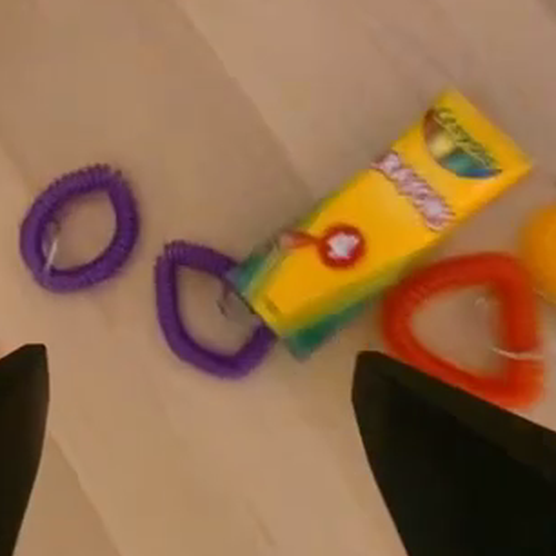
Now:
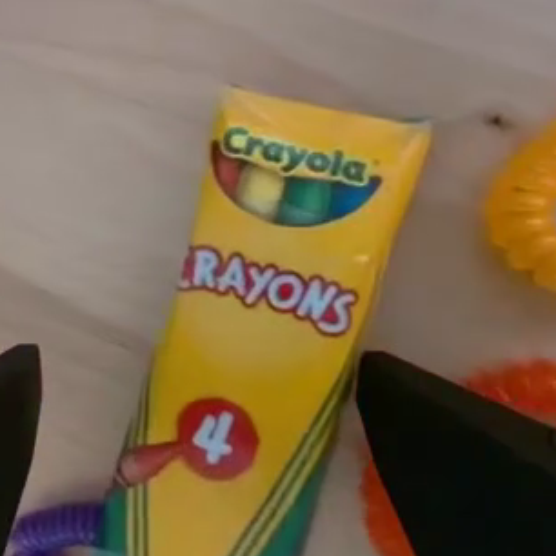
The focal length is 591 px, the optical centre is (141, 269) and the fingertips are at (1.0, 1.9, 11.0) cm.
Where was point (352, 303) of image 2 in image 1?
[450, 220]
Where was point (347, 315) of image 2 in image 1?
[444, 224]
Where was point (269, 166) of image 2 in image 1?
[452, 135]
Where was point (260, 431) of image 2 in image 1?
[367, 254]
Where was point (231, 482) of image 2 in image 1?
[334, 270]
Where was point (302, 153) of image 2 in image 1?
[470, 138]
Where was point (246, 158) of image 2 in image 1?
[442, 125]
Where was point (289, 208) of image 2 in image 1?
[448, 159]
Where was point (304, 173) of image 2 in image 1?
[465, 148]
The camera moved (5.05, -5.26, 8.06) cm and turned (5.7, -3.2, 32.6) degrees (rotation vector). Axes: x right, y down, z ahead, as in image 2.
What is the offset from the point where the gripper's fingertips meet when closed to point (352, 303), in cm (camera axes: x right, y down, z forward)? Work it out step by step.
Same point in image 1: (450, 220)
Lens distortion: small
Without the rotation = (450, 220) rotated by (-5.7, 3.2, -32.6) degrees = (425, 106)
Parallax in y = 106 − 303 = -197 px
Pixels from centre = 106 − 269 = -163 px
Depth = (focal length × move down − pixels from centre × move ahead) ÷ parallax = (591 × (-5.26) − (-163) × 8.06) ÷ (-197) = (-3108.66 − (-1313.78)) ÷ (-197) = -1794.88 ÷ (-197) = 9.1 cm
Right of the camera = (x − centre x) × depth ÷ focal length = (352 − 141) × 9.1 ÷ 591 = 3.2 cm
Down from the camera = (y − centre y) × depth ÷ focal length = (303 − 269) × 9.1 ÷ 591 = 0.5 cm
From the fingertips = (right, down, depth) − fingertips = (3.2, 0.5, 9.1) − (1.0, 1.9, 11.0) = (2.2, -1.4, -1.9) cm
Between the fingers? no
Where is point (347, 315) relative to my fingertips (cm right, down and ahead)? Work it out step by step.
Same point in image 1: (444, 224)
Lens distortion: small
Without the rotation = (444, 224) rotated by (-5.7, 3.2, -32.6) degrees = (422, 112)
Parallax in y = 112 − 315 = -203 px
Pixels from centre = 112 − 269 = -157 px
Depth = (focal length × move down − pixels from centre × move ahead) ÷ parallax = (591 × (-5.26) − (-157) × 8.06) ÷ (-203) = (-3108.66 − (-1265.42)) ÷ (-203) = -1843.24 ÷ (-203) = 9.1 cm
Right of the camera = (x − centre x) × depth ÷ focal length = (347 − 141) × 9.1 ÷ 591 = 3.2 cm
Down from the camera = (y − centre y) × depth ÷ focal length = (315 − 269) × 9.1 ÷ 591 = 0.7 cm
From the fingertips = (right, down, depth) − fingertips = (3.2, 0.7, 9.1) − (1.0, 1.9, 11.0) = (2.2, -1.2, -1.9) cm
Between the fingers? maybe
